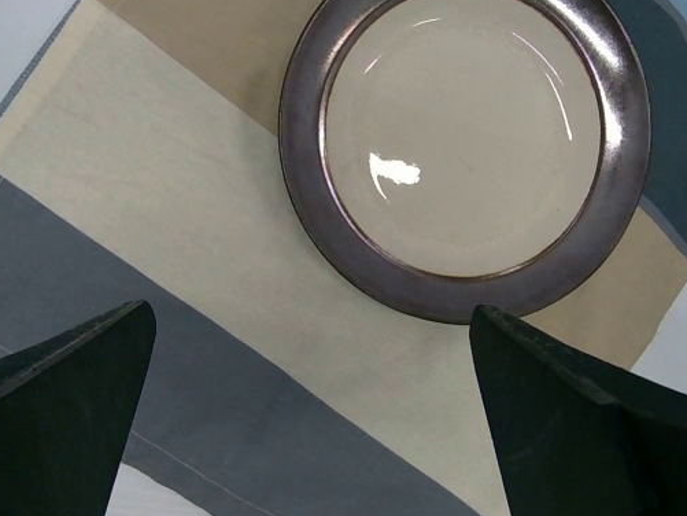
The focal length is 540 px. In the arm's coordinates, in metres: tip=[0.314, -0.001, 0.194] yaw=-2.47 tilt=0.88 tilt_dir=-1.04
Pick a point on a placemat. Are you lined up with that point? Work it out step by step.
Placemat: pixel (146, 177)
Where the gripper would land if lowered vertically: (276, 277)
Error right in the picture ~ -0.073 m
Error up in the picture ~ 0.057 m
Picture right, in the arm's axes = (cos(yaw), sin(yaw)) = (cos(-2.47), sin(-2.47)) = (-0.783, -0.622)
Picture up, in the arm's axes = (-sin(yaw), cos(yaw)) = (0.622, -0.783)
Move = error right * picture right + error up * picture up = -0.073 * (-0.783, -0.622) + 0.057 * (0.622, -0.783) = (0.093, 0.001) m
Goal = tip + move = (0.314, -0.001) + (0.093, 0.001) = (0.407, 0.000) m
Distance to move = sqrt(0.093**2 + 0.001**2) = 0.093 m
Lined up (within 0.02 m)? 0.093 >= 0.02, so no
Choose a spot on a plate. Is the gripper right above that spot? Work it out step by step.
Plate: pixel (465, 121)
Where the gripper would land if lowered vertically: (276, 277)
Error right in the picture ~ 0.112 m
Error up in the picture ~ 0.093 m
Picture right, in the arm's axes = (cos(yaw), sin(yaw)) = (cos(-2.47), sin(-2.47)) = (-0.783, -0.622)
Picture up, in the arm's axes = (-sin(yaw), cos(yaw)) = (0.622, -0.783)
Move = error right * picture right + error up * picture up = 0.112 * (-0.783, -0.622) + 0.093 * (0.622, -0.783) = (-0.030, -0.142) m
Goal = tip + move = (0.314, -0.001) + (-0.030, -0.142) = (0.284, -0.143) m
Distance to move = sqrt((-0.030)**2 + (-0.142)**2) = 0.145 m
Lined up (within 0.02 m)? 0.145 >= 0.02, so no
